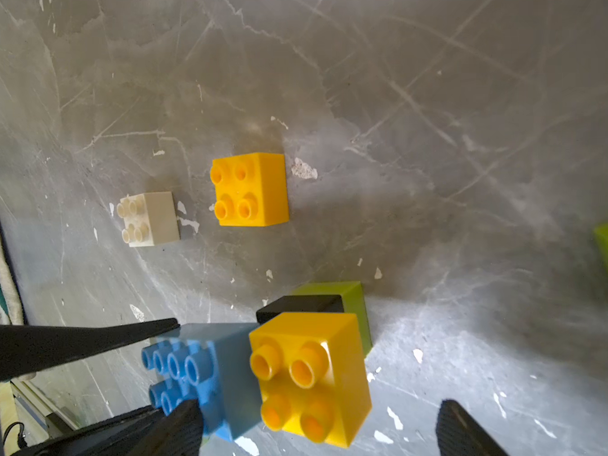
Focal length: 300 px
If x-coordinates increased from the right edge toward the left edge, would the blue brick at (202, 360) have a lower x-coordinate than the yellow brick at (307, 366)?
A) yes
B) no
-> B)
To bring the blue brick at (202, 360) horizontally closer to the yellow brick at (307, 366), is moving it rightward in the image the wrong way?
A) no
B) yes
-> A)
